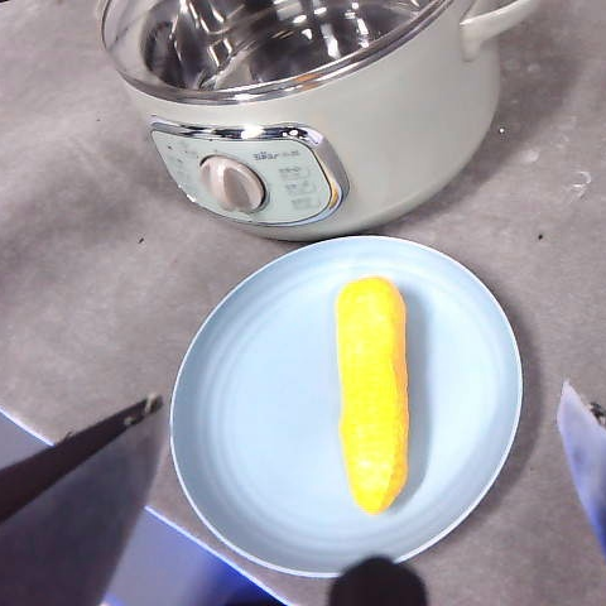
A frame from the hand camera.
Q: Would the lid at (197, 51) need to be nudged right or left to be horizontally centred in the image?
A: right
Q: Left or right: which way does the lid at (197, 51) travel to reach the yellow corn at (371, 309) in this shot?
A: right
Q: Is the yellow corn at (371, 309) less than 2.3 in in width? Return a boolean.
A: true
Q: Relative to the plate at (255, 394), where is the yellow corn at (371, 309) along the camera's left/right, up/down and forward/back axes? Use inches. Positive means right and up and forward.
A: 2.8, 2.0, -1.1
Q: In the frame, which way do you look from the lid at (197, 51) to find the plate at (255, 394): down or up?
A: down
